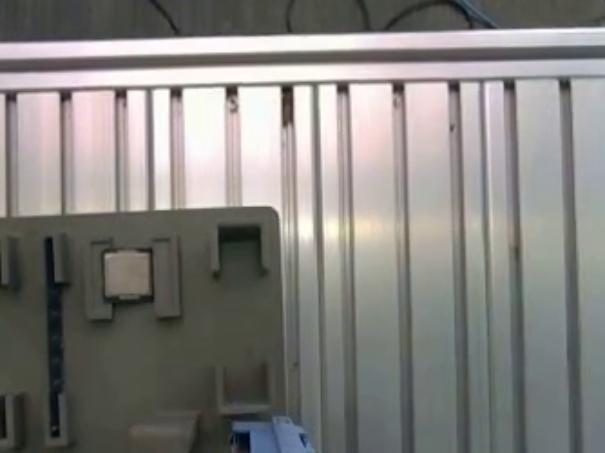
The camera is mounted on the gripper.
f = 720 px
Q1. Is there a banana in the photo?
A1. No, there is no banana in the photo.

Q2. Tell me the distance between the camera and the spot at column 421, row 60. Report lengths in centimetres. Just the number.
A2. 55.1

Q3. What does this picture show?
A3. A grey plastic fixture holding a small silver square part and a dark strip sits on a grooved metal surface, with a blue object at the bottom edge and cables at the top.

